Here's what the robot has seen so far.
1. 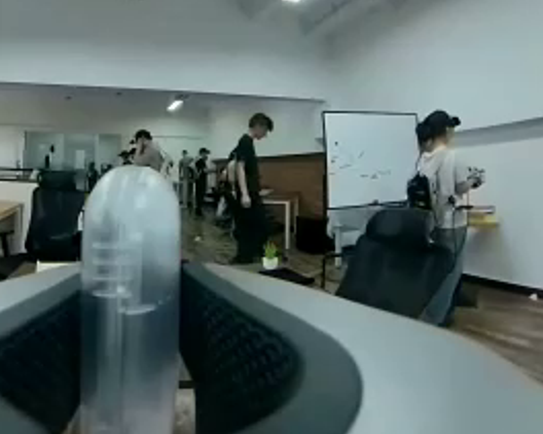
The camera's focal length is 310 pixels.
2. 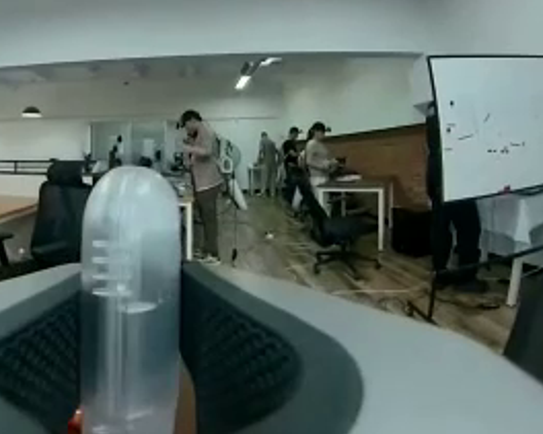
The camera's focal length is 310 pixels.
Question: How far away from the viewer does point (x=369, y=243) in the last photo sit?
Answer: The range from the camera to point (x=369, y=243) in the last photo is 4.03 meters.

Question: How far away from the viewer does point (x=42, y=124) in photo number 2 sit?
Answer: Seen from the camera, point (x=42, y=124) in photo number 2 lies at a depth of 4.21 meters.

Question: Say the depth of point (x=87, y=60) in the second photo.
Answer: Point (x=87, y=60) in the second photo appears at a camera distance of 2.32 meters.

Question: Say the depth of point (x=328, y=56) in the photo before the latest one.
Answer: The scene depth at point (x=328, y=56) in the photo before the latest one is 4.33 meters.

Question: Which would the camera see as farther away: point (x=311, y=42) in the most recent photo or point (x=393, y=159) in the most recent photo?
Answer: Checking point (x=311, y=42) in the most recent photo against point (x=393, y=159) in the most recent photo, the farther from the camera turns out to be point (x=393, y=159) in the most recent photo.

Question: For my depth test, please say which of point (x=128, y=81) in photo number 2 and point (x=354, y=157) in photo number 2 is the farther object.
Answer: Of point (x=128, y=81) in photo number 2 and point (x=354, y=157) in photo number 2, the more distant from the viewpoint is point (x=354, y=157) in photo number 2.

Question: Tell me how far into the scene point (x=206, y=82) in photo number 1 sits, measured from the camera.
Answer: The distance from the camera to point (x=206, y=82) in photo number 1 is 3.52 meters.

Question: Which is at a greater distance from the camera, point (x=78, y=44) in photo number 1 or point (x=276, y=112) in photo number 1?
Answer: Between point (x=78, y=44) in photo number 1 and point (x=276, y=112) in photo number 1, the object deeper in the scene is point (x=276, y=112) in photo number 1.

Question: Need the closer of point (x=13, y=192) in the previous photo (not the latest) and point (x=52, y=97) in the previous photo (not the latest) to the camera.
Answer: Of point (x=13, y=192) in the previous photo (not the latest) and point (x=52, y=97) in the previous photo (not the latest), the lower depth value goes to point (x=13, y=192) in the previous photo (not the latest).

